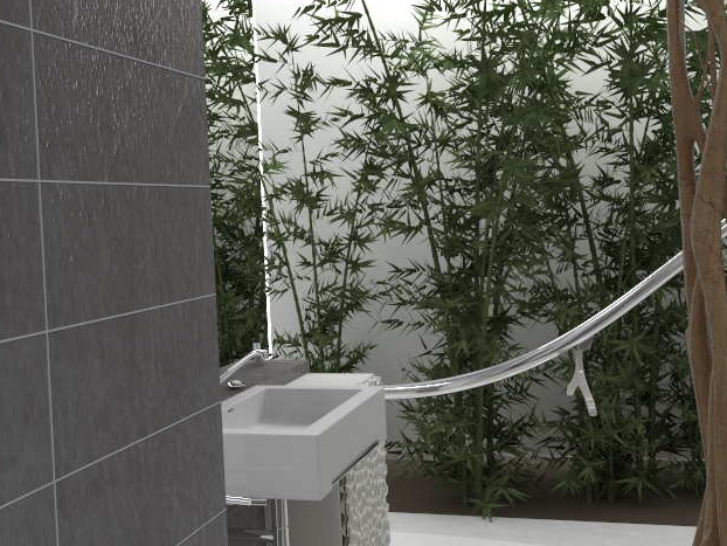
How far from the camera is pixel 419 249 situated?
643 centimetres

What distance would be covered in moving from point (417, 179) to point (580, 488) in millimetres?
1759

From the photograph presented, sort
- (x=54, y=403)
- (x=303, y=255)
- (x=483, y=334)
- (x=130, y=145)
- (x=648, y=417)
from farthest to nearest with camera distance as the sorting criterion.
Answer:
(x=303, y=255) → (x=648, y=417) → (x=483, y=334) → (x=130, y=145) → (x=54, y=403)

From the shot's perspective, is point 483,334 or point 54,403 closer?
point 54,403

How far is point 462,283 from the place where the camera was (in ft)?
17.9

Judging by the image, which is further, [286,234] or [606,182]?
[286,234]

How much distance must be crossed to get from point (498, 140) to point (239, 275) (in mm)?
2732

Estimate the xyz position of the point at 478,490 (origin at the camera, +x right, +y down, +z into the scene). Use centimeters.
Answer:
(56, 107, 522)

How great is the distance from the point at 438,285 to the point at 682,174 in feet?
10.7

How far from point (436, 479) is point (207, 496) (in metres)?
4.92

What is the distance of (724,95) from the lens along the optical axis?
213 cm

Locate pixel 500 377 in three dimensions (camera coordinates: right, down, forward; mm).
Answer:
(506, 384, 3914)

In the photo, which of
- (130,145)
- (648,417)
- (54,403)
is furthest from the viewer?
(648,417)

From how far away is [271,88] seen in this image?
6598 millimetres

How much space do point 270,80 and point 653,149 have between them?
96.1 inches

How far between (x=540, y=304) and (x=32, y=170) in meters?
4.71

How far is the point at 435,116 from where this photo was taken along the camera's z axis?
5.97 meters

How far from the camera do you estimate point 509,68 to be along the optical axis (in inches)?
245

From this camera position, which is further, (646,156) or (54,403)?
(646,156)

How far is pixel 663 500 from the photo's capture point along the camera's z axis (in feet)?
17.5

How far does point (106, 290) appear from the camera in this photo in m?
1.01

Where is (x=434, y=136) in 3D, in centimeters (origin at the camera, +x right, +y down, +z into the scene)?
(39, -76, 575)

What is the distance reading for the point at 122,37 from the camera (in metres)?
1.05
